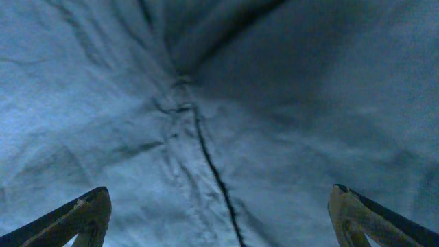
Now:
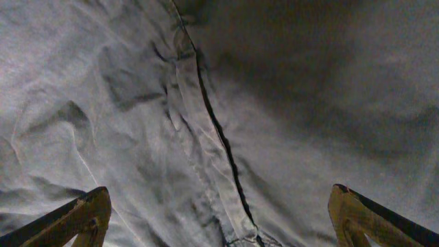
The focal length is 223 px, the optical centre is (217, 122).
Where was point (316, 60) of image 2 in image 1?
[300, 112]
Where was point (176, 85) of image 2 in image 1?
[176, 134]
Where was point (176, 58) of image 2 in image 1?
[176, 110]
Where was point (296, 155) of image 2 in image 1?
[288, 196]
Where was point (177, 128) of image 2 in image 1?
[176, 174]
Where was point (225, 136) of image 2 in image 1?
[222, 181]
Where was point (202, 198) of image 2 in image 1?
[201, 239]
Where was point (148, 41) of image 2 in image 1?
[149, 97]
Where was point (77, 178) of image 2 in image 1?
hidden
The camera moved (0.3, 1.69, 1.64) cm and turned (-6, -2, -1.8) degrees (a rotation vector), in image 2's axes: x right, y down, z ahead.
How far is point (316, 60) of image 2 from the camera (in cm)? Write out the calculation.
Match in image 1: (300, 112)
Lens distortion: small
Corrected for the turn = (300, 112) rotated by (6, 2, 1.8) degrees = (311, 91)
Parallax in y = 91 − 60 = 31 px
Pixels from centre = 91 − 122 = -31 px
Depth = (focal length × move down − pixels from centre × move ahead) ÷ parallax = (223 × 1.69 − (-31) × 1.64) ÷ 31 = (376.87 − (-50.84)) ÷ 31 = 427.71 ÷ 31 = 13.8 cm
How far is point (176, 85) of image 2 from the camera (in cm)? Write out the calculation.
Match in image 1: (176, 134)
Lens distortion: small
Corrected for the turn = (176, 134) rotated by (6, 2, 1.8) degrees = (184, 109)
Parallax in y = 109 − 85 = 24 px
Pixels from centre = 109 − 122 = -13 px
Depth = (focal length × move down − pixels from centre × move ahead) ÷ parallax = (223 × 1.69 − (-13) × 1.64) ÷ 24 = (376.87 − (-21.32)) ÷ 24 = 398.19 ÷ 24 = 16.6 cm
